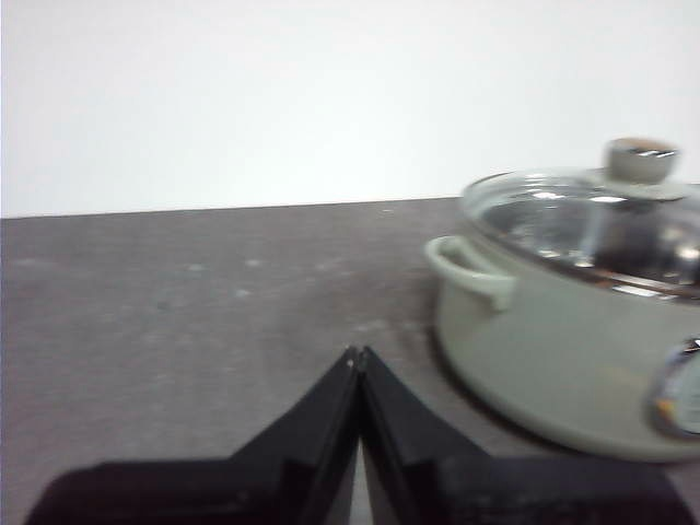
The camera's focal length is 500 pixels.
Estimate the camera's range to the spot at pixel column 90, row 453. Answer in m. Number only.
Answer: 0.326
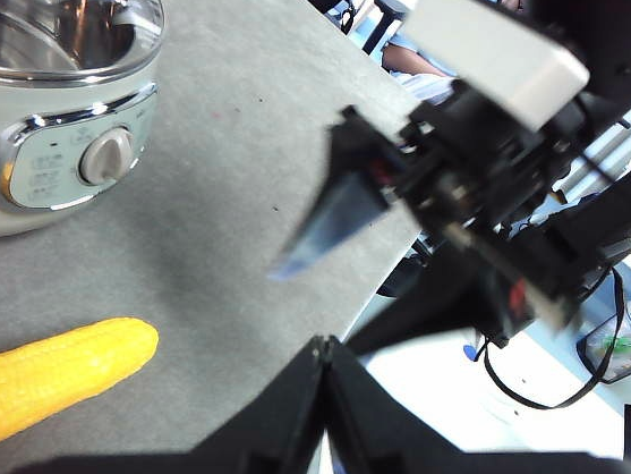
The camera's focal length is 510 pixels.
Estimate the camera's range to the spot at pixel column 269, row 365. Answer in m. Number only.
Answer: 0.382
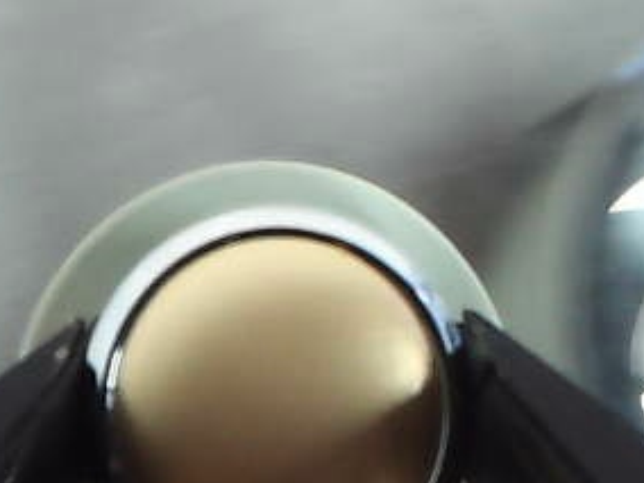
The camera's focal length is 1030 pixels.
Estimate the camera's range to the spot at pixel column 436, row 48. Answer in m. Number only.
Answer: 0.457
